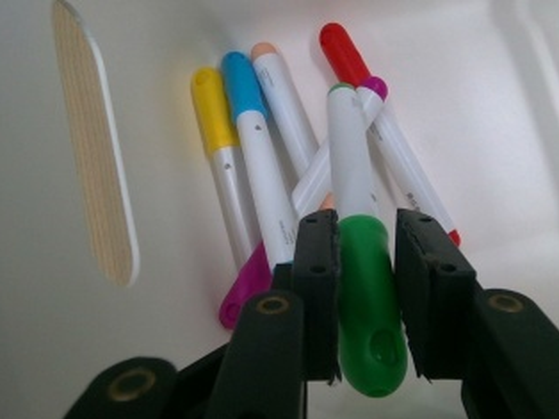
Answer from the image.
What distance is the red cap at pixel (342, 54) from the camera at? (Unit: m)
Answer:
about 0.20 m
